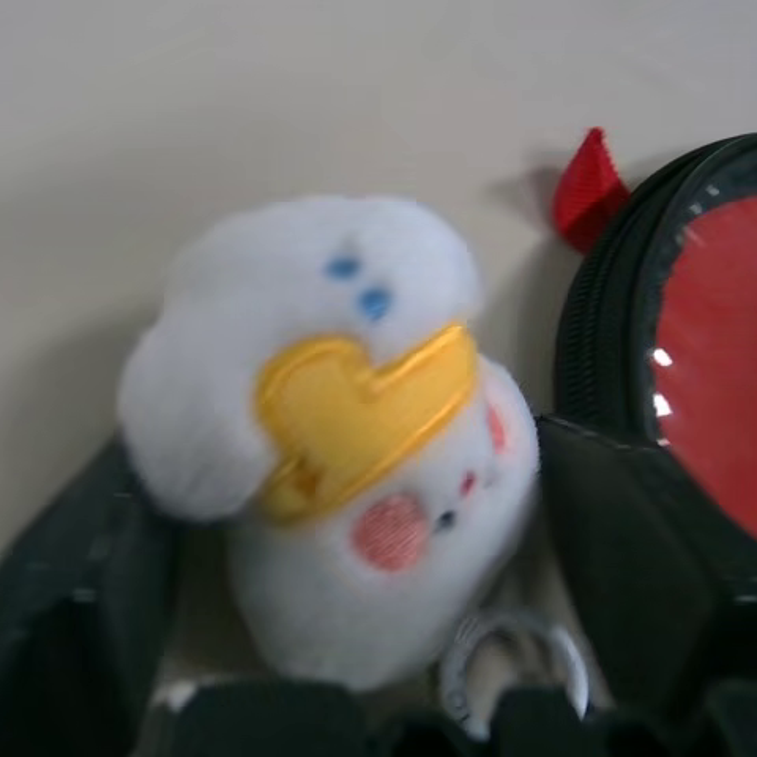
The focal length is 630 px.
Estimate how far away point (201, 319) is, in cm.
7.8
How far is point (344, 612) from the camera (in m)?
0.080
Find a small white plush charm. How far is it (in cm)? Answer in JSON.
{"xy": [309, 398], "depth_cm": 7.6}
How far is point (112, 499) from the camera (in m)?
0.071
